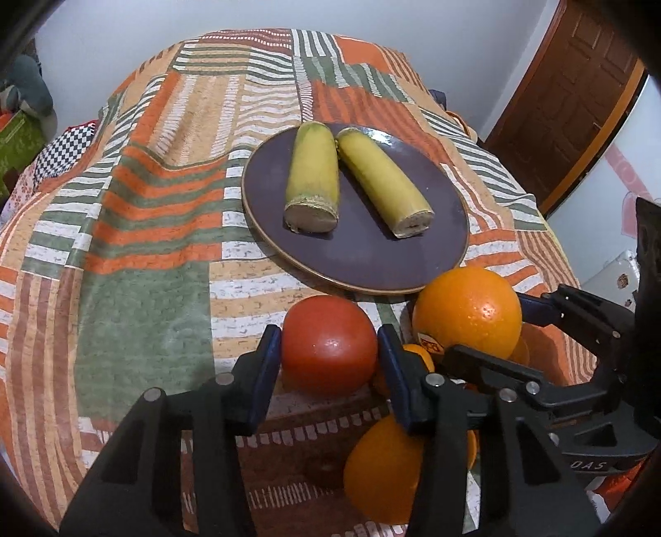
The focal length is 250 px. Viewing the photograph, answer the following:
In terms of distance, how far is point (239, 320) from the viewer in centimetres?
13.8

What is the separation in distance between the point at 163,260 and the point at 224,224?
0.168ft

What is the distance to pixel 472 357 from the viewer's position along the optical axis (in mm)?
99

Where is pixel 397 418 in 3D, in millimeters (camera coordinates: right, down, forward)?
(23, 52, 74)

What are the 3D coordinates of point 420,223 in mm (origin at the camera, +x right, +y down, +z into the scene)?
(68, -33, 183)

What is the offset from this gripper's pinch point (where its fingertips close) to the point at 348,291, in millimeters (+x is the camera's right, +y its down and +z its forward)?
(11, -19, 31)

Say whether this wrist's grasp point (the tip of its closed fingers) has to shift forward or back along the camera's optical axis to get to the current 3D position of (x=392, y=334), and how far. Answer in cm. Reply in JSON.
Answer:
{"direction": "back", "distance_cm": 2.2}

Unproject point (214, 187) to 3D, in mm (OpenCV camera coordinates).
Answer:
(-93, -63, 180)

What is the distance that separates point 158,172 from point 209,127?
0.094m

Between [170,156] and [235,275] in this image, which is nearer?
[235,275]

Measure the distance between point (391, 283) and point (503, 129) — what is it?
2.256m

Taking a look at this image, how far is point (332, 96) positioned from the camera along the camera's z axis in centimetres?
29.9

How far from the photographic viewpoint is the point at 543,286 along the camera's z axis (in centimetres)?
20.0

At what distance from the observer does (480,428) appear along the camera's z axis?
6.1 centimetres

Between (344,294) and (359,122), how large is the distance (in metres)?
0.238

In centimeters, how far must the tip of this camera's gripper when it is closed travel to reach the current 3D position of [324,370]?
3.3

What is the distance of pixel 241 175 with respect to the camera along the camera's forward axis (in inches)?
7.00

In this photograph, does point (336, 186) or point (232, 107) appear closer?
point (336, 186)

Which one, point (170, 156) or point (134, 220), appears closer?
point (134, 220)

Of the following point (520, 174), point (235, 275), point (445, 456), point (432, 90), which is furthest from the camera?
point (520, 174)

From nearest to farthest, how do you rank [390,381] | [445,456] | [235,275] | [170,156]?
1. [445,456]
2. [390,381]
3. [235,275]
4. [170,156]

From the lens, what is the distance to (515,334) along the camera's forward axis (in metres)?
0.108

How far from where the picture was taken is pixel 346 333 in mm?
105

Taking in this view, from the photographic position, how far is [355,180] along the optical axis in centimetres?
21.3

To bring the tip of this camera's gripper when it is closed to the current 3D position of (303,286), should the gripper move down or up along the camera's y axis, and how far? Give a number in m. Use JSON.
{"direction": "up", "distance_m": 0.022}

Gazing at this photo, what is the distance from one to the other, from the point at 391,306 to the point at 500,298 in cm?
7.1

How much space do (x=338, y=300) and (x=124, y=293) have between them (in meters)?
0.140
